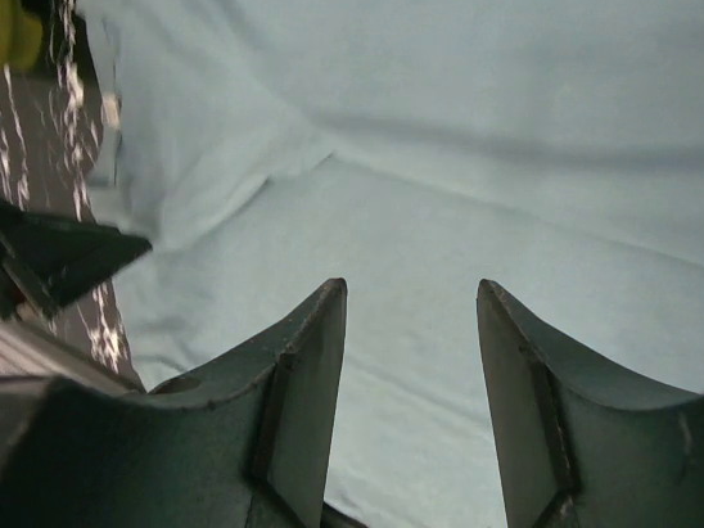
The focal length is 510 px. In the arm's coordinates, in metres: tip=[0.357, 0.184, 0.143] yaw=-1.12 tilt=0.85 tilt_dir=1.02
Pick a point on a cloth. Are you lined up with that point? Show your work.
Cloth: at (415, 122)
Where the gripper would land if lowered straight down: (543, 222)
Error right in the image ≈ -0.073 m
Error up in the image ≈ 0.050 m
Image right, in the arm's axes = (cos(yaw), sin(yaw)) = (cos(-1.12), sin(-1.12)) = (0.436, -0.900)
Image up, in the arm's axes = (-sin(yaw), cos(yaw)) = (0.900, 0.436)
Move = error right × image right + error up × image up = -0.073 × (0.436, -0.900) + 0.050 × (0.900, 0.436) = (0.013, 0.087) m
Target = tip + move = (0.357, 0.184) + (0.013, 0.087) = (0.370, 0.271) m
Distance to move = √(0.013² + 0.087²) = 0.088 m
Lined up (within 0.02 m)? 0.088 ≥ 0.02, so no
